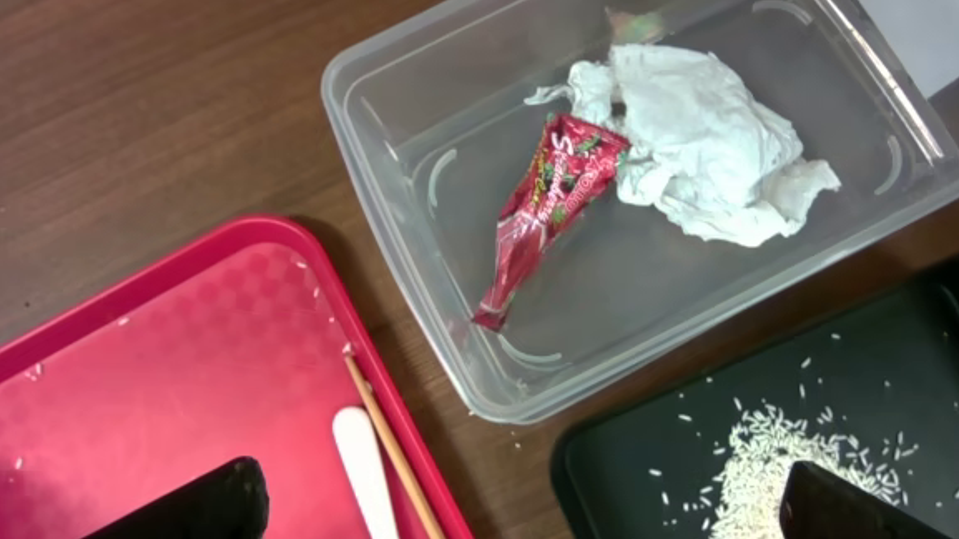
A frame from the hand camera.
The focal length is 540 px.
(1) Seen from the wrist camera, if the arm fetches the white tissue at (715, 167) and brings it back to the gripper's starting point, is the trip out a move to the left?
Solution: no
(2) Suppose the white tissue gets bumped leftward in the photo. Does that move it toward the centre?
Solution: yes
